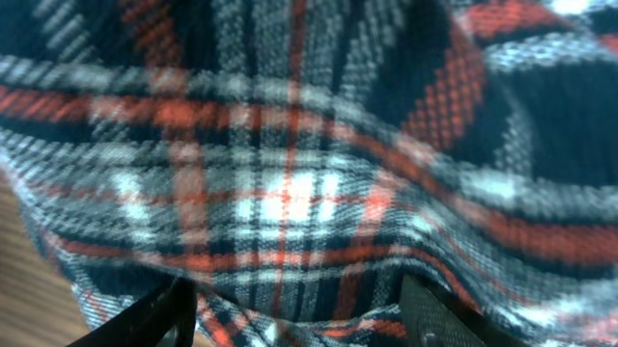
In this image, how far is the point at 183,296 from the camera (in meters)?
0.083

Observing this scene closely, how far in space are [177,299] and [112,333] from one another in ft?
0.070

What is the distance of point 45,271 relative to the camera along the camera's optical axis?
200 mm

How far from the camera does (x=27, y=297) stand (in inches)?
8.16

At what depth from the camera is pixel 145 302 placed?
70mm

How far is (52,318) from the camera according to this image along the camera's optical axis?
8.07 inches

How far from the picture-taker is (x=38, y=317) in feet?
0.681

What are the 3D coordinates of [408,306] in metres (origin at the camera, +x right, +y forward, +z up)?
(0.030, 0.091, -0.039)

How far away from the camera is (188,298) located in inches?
3.45

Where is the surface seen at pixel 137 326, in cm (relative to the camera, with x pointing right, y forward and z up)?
(-3.3, 6.1, -3.0)

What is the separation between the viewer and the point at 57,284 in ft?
0.655

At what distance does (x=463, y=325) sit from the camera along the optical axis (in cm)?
6.3

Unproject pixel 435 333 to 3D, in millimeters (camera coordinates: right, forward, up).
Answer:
(31, 75, -39)
